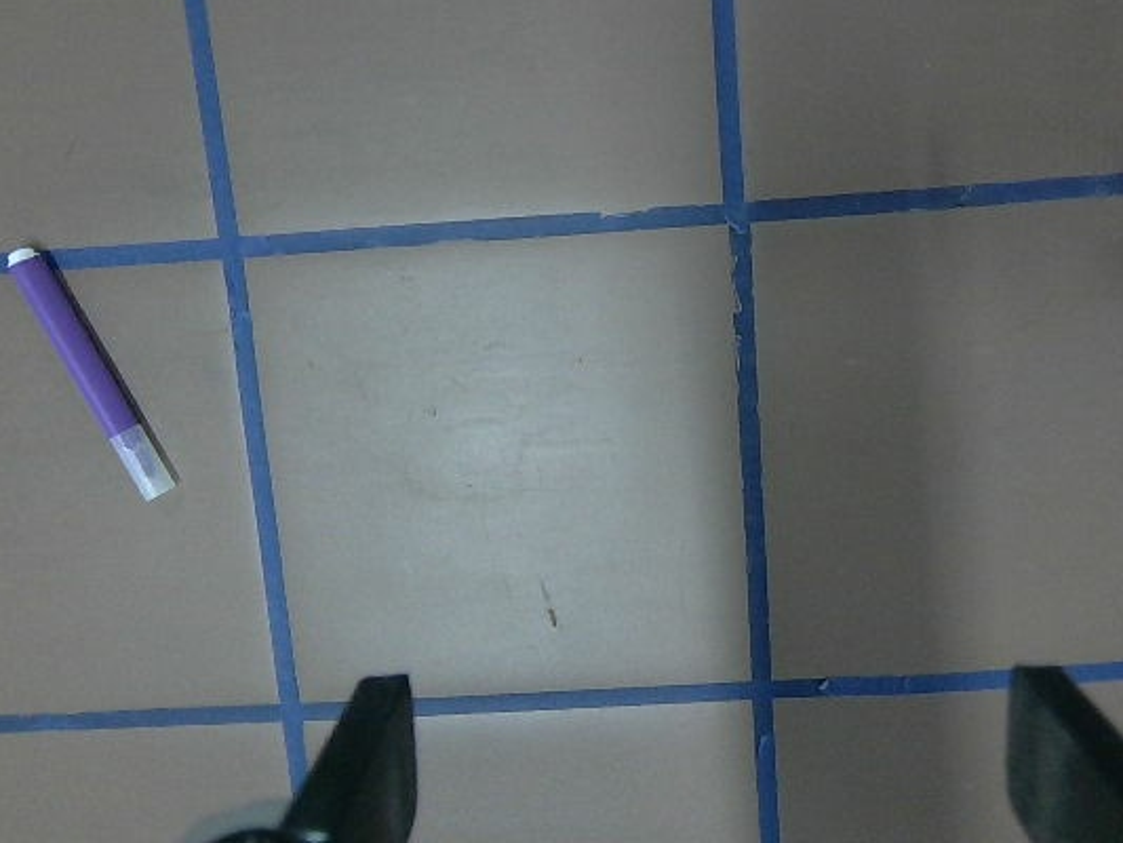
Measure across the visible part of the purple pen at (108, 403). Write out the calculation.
True size ≈ 13.4 cm
Endpoints: (18, 249), (161, 492)
Size in pixels = √((161 − 18)² + (492 − 249)²) = 282 px
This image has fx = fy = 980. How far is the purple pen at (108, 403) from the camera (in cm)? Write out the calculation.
Depth = focal length × true size / size in pixels = 980 × 13.4 / 282 = 46.6 cm
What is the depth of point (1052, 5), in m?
0.434
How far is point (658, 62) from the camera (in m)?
0.445
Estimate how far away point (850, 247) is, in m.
0.455
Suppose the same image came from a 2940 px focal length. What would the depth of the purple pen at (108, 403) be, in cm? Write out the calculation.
Depth = focal length × true size / size in pixels = 2940 × 13.4 / 282 = 139.7 cm
